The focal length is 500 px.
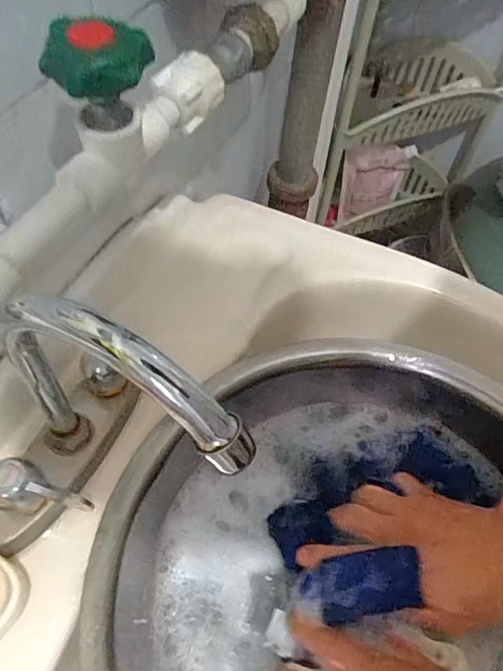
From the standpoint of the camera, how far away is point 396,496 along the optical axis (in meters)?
0.407

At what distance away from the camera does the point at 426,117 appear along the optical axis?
1.069m

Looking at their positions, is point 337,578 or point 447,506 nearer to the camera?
point 337,578

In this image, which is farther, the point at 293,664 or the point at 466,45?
the point at 466,45

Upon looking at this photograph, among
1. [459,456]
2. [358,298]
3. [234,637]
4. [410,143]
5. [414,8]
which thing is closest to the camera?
[234,637]

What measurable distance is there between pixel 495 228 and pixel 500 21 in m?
0.432

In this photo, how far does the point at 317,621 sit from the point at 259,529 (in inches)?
3.61

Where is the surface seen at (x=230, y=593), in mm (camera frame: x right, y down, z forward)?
(-17, 210, 407)

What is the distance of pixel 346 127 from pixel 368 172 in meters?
0.235

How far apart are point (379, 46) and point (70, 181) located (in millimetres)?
1016

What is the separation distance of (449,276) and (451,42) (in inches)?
33.33

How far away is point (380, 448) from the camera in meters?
0.460

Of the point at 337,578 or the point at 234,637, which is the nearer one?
the point at 337,578

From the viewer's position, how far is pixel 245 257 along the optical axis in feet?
1.686

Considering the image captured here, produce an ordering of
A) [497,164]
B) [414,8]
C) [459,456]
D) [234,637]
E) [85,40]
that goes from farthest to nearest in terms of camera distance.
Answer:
[497,164], [414,8], [459,456], [234,637], [85,40]

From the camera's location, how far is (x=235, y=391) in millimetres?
436

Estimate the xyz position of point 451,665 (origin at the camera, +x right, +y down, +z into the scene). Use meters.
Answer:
(0.138, 0.228, 0.344)

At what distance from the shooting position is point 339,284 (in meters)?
0.508

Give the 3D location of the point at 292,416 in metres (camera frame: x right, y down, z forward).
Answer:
(0.039, 0.078, 0.480)

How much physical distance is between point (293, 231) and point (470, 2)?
75.0cm

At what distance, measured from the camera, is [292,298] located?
498 mm

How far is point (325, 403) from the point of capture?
1.593 feet

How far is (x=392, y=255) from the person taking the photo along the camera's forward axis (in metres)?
0.523
